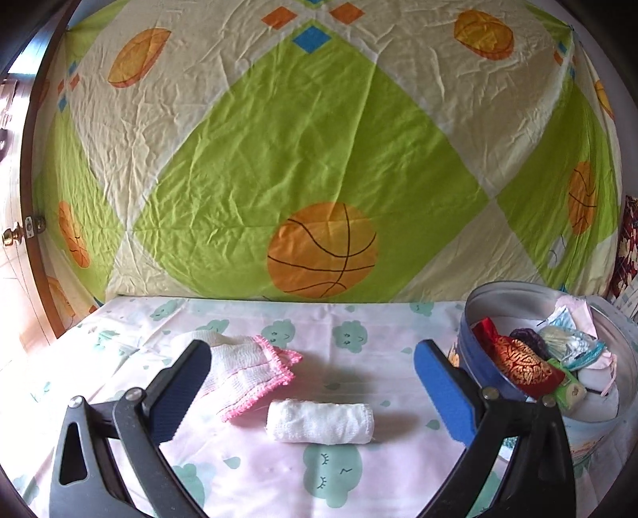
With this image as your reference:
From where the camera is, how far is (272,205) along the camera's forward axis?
28.8cm

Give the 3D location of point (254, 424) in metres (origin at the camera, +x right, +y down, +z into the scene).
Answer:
(-0.049, 0.129, 0.175)

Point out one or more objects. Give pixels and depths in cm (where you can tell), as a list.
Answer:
- brass knob (12, 237)
- round metal tin (599, 426)
- rolled white cloth (320, 421): 15.2 cm

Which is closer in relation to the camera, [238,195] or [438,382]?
[438,382]

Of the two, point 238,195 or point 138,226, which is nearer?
point 238,195

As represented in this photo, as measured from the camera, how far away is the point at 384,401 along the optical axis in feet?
0.637

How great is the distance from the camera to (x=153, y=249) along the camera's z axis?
12.96 inches

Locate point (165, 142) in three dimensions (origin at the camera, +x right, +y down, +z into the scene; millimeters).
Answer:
(-204, -182, 260)

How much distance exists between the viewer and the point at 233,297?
0.375 metres

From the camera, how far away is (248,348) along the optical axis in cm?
22.1

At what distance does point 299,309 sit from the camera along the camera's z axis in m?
0.357

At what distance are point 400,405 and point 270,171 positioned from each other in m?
0.287

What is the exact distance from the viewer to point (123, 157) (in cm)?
26.8

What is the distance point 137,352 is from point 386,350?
1.042 ft

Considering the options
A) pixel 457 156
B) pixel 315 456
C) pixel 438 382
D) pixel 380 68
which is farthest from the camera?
pixel 457 156

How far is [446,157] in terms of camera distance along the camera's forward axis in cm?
25.0

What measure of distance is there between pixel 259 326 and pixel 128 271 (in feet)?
0.924

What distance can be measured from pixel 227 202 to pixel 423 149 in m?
0.254
